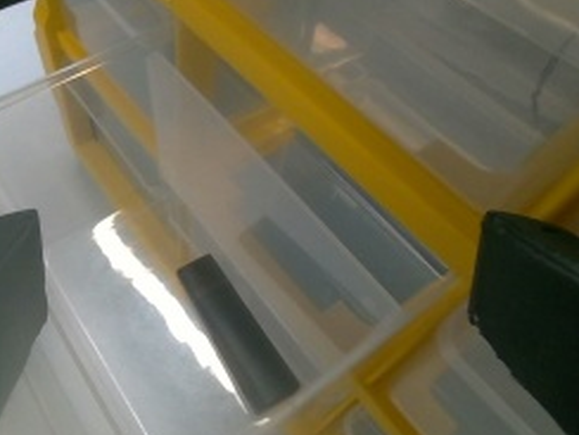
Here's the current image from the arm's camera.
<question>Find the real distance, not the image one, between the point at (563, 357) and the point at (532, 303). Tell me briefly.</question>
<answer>Somewhere around 0.3 inches.</answer>
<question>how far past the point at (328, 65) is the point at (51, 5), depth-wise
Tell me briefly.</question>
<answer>By about 4.6 inches.</answer>
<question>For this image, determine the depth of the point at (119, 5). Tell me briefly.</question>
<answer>Around 7.2 inches.</answer>
